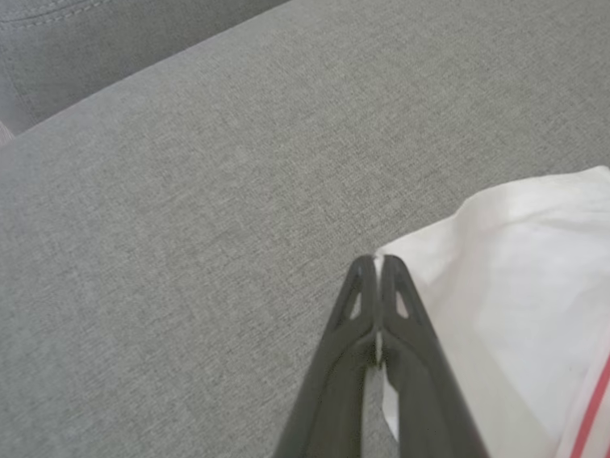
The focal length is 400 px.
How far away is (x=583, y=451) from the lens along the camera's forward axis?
11.6 centimetres

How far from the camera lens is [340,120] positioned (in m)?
0.18

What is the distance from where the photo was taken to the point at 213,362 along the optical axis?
15.1cm

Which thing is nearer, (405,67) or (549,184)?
(549,184)

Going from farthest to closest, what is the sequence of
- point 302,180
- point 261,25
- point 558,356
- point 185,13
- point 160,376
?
1. point 185,13
2. point 261,25
3. point 302,180
4. point 160,376
5. point 558,356

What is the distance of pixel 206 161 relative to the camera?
183mm

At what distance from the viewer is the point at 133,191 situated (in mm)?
183

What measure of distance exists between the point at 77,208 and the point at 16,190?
0.03m

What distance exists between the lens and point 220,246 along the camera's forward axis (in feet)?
0.55

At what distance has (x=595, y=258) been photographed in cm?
13.6

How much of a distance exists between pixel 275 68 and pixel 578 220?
0.512 feet

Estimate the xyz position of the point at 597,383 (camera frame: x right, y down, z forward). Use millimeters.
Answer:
(103, 55, 123)

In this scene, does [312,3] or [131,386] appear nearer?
[131,386]

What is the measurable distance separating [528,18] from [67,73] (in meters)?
0.30

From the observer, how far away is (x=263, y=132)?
0.18m

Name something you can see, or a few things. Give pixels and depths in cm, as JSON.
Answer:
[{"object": "white sleeve", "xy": [545, 273], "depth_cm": 13.9}]

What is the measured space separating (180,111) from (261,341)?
11.6 centimetres

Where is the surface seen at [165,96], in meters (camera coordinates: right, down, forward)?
(-0.067, -0.064, 0.206)
